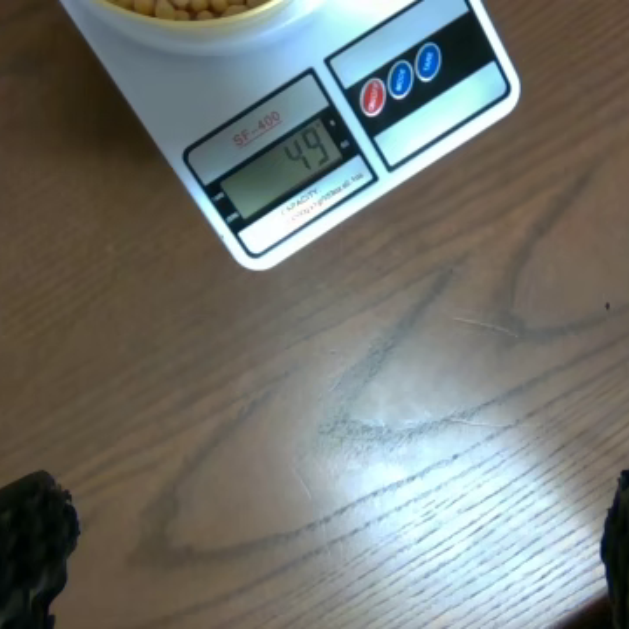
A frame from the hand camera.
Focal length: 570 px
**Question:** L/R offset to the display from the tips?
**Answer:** Approximately 0.7 in left.

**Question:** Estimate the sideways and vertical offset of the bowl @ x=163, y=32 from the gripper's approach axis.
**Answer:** Move 2.5 in left and 2.9 in up.

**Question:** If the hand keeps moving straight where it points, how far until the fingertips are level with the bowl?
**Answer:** About 6.1 in, forward only.

